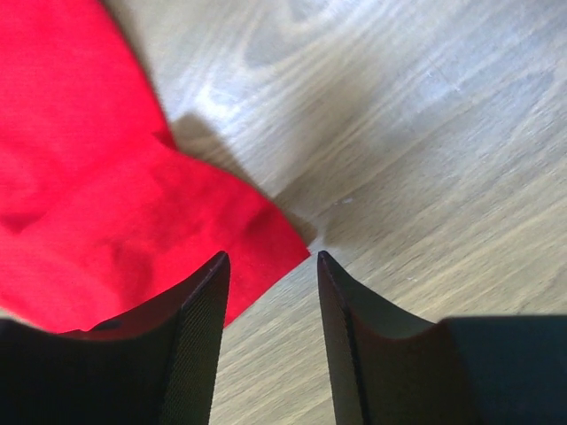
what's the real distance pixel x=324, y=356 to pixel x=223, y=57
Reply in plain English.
Somewhere around 0.154 m.
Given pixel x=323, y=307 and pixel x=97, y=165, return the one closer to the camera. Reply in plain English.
Pixel x=323, y=307 is in front.
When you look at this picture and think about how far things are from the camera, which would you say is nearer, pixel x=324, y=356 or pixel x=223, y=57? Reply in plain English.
Pretty sure it's pixel x=223, y=57.
